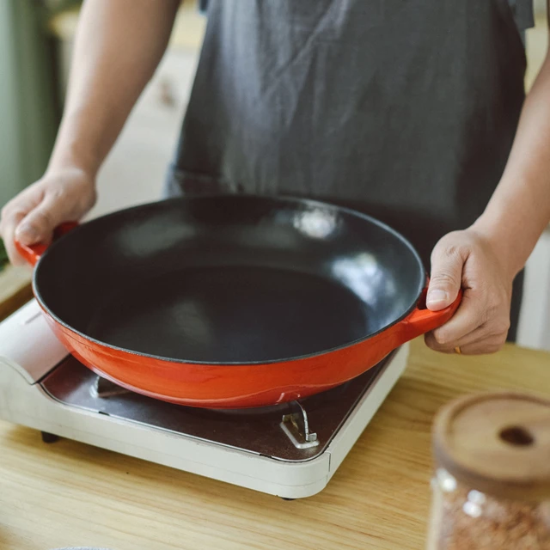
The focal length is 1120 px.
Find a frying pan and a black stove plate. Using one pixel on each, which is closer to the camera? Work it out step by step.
Frying pan: pixel (230, 298), depth ≈ 91.0 cm
Black stove plate: pixel (216, 421), depth ≈ 81.1 cm
Depths: 81.1 < 91.0
Answer: black stove plate
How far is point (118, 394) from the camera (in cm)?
83.5
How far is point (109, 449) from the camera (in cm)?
82.9
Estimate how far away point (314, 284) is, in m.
0.94
